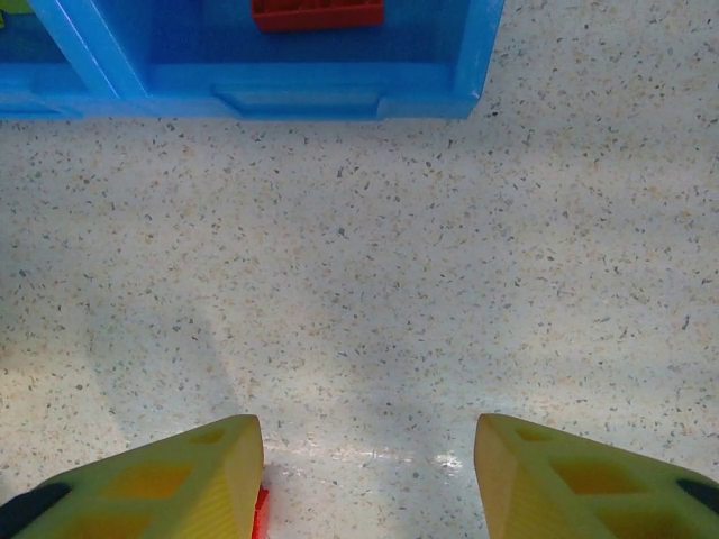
Operator: If one arm comes in from the left edge of the photo and another from the right, which arm is farther from the blue tray near 148,56, left or right?
Robot: Right
Operator: Would the centre of the photo get closer to the blue tray near 148,56 if the blue tray near 148,56 were nudged slightly rightward?
Robot: Yes
